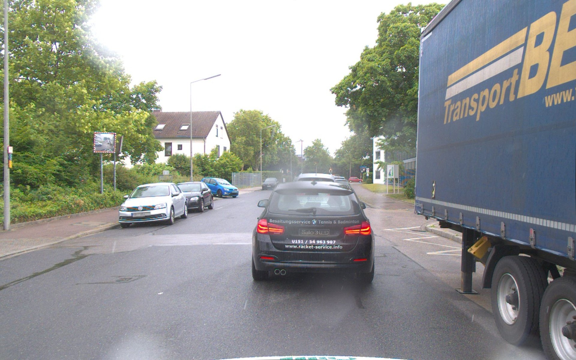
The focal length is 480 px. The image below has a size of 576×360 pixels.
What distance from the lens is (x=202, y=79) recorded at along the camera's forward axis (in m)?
37.4

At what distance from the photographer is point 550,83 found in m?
3.93

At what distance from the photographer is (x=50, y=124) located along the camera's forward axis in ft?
73.1

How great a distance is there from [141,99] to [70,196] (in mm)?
14810

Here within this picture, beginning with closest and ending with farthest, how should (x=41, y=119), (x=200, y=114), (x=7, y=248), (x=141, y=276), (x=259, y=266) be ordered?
(x=259, y=266) < (x=141, y=276) < (x=7, y=248) < (x=41, y=119) < (x=200, y=114)

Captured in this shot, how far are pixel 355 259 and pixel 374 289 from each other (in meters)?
0.57

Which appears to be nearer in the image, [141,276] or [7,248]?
[141,276]

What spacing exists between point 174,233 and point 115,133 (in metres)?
11.1

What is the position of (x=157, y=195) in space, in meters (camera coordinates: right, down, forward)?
(-5.35, 0.69, 19.16)

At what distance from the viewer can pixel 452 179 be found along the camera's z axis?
243 inches

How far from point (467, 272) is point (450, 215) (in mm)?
1004

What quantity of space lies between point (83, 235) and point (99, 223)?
105 inches

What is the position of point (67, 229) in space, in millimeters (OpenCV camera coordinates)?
(-7010, 1549, 15086)

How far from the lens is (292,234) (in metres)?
6.29

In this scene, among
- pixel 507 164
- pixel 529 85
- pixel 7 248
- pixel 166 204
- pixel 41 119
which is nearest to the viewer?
pixel 529 85

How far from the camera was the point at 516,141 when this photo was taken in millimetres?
4456

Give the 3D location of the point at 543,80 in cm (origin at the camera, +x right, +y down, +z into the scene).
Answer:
(210, -77, 406)

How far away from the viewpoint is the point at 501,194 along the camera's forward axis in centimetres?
479

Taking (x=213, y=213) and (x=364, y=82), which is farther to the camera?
(x=364, y=82)

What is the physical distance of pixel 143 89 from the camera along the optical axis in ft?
105

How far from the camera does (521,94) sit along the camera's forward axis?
14.5 feet

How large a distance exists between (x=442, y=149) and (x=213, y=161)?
5211cm

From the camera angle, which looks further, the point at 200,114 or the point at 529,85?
the point at 200,114
